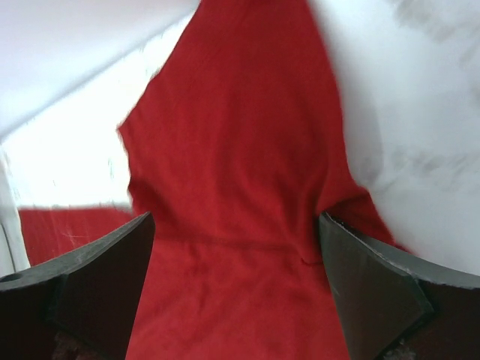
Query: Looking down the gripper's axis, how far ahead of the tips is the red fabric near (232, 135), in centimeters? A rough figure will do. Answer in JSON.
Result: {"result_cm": 6}
